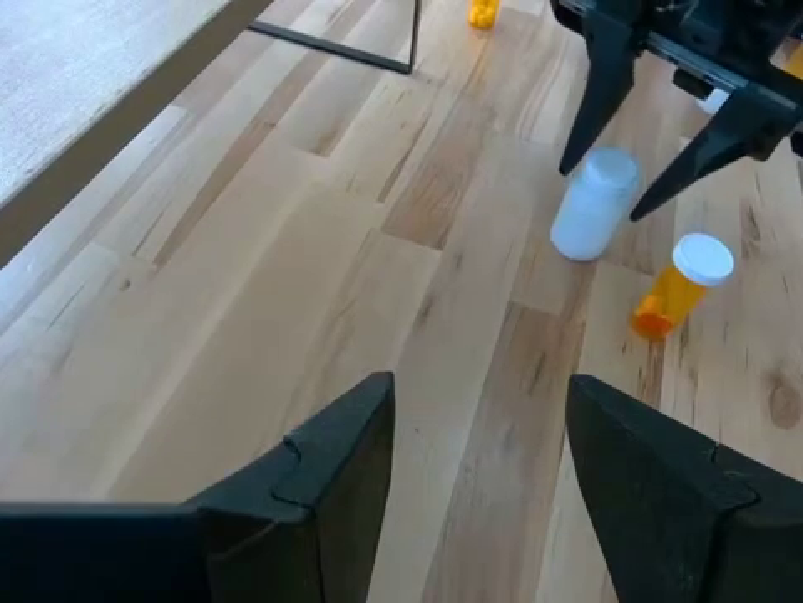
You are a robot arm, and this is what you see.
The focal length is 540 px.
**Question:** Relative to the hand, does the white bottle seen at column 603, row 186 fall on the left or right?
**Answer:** Looks like right.

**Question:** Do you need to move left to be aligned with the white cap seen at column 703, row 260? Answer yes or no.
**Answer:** no

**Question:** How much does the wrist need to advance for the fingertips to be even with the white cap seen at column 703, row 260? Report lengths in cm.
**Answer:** I'd say 14.5 cm.

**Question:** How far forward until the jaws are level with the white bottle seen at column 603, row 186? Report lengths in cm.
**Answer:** That'd be 18.6 cm.

